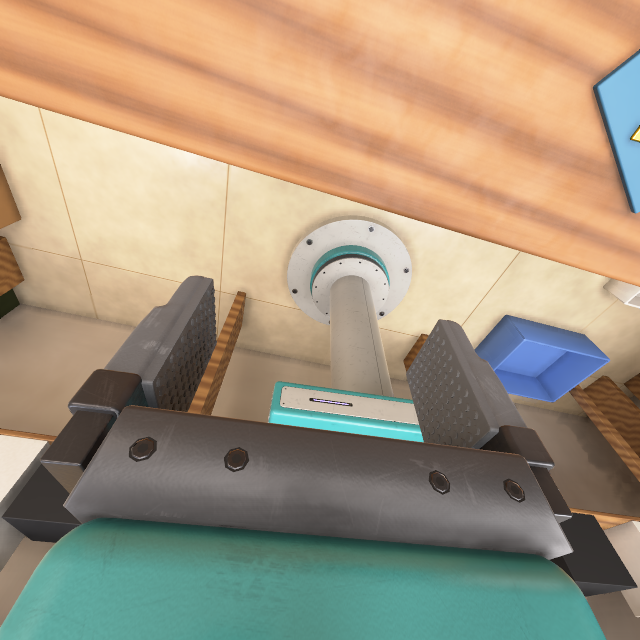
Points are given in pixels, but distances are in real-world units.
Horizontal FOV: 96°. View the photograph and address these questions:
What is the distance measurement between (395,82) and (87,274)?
154.0cm

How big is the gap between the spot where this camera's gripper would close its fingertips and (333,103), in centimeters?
25.8

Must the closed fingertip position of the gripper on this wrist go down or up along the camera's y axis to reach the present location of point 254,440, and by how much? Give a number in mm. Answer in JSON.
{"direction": "down", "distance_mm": 20}

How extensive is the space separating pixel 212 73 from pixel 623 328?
2.044m

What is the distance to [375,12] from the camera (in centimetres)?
23.7

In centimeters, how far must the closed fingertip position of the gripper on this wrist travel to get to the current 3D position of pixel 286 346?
147.1

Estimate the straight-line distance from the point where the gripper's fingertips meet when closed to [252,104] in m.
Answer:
0.267

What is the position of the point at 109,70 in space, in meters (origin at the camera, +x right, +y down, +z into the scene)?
(-0.193, -0.228, 0.264)

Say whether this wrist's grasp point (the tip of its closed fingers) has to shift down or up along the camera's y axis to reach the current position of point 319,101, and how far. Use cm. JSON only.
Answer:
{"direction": "up", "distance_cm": 21.4}

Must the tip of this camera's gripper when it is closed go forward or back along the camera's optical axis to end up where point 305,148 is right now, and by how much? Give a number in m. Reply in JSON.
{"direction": "forward", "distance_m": 0.169}

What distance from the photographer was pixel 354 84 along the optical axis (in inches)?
10.51

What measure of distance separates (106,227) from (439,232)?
134.7 centimetres

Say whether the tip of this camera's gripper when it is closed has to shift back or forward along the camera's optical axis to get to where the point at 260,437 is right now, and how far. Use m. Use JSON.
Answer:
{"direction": "back", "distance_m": 0.070}

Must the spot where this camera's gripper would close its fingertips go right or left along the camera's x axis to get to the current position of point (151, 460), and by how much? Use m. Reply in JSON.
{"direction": "left", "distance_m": 0.033}

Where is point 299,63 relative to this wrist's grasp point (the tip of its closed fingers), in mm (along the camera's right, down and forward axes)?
(-19, -235, 127)

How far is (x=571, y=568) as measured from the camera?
32.22 inches

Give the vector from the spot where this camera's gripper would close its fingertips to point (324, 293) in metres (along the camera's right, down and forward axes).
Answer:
(0.018, -0.115, 1.056)

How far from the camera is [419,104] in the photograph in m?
0.275

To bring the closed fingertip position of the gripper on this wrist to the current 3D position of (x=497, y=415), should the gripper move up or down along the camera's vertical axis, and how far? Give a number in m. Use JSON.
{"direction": "down", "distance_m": 0.024}

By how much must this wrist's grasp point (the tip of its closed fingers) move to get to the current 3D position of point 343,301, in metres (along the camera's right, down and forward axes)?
(0.081, -0.070, 0.880)
